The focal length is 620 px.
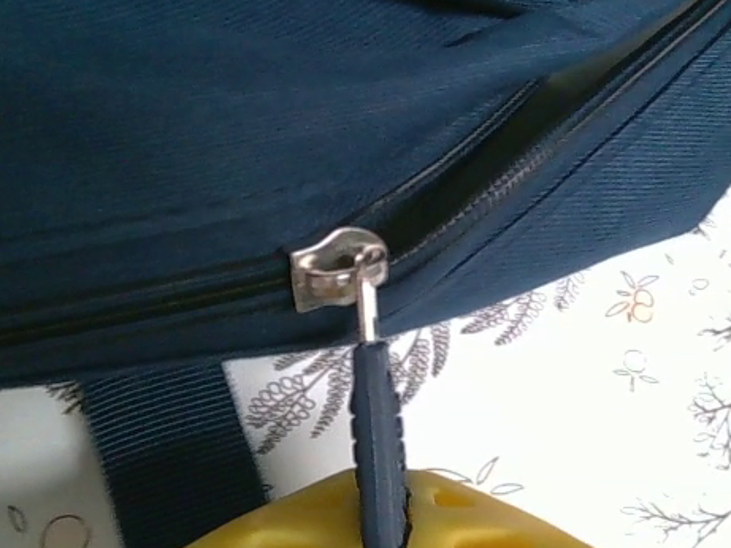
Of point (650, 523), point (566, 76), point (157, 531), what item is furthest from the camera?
point (566, 76)

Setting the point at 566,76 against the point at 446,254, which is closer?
the point at 446,254

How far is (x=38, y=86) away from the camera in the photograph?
0.12 metres

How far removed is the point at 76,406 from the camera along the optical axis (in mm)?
113

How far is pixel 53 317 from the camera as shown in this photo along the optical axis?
4.22 inches

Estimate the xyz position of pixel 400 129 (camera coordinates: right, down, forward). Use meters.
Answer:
(0.007, -0.031, 0.132)

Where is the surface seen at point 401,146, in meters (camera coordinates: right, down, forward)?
(0.008, -0.027, 0.130)

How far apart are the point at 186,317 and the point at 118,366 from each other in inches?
0.61

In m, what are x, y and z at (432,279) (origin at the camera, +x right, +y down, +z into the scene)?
(0.013, 0.001, 0.118)

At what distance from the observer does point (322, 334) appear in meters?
0.11

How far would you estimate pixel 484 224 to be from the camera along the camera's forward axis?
11.9 centimetres

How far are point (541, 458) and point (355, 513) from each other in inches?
2.46

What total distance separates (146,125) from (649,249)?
0.12m

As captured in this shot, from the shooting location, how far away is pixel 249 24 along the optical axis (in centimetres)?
13.7

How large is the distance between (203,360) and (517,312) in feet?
0.23

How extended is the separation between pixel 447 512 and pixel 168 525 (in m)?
0.05

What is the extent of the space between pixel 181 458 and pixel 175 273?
0.03m

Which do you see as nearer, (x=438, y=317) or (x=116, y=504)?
(x=116, y=504)

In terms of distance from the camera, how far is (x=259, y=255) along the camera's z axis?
113mm

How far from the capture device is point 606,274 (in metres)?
0.15

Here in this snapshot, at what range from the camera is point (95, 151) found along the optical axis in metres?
0.12

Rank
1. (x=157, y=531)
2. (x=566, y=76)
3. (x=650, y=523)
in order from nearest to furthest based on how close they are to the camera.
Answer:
(x=157, y=531)
(x=650, y=523)
(x=566, y=76)

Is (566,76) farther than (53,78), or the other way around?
(566,76)
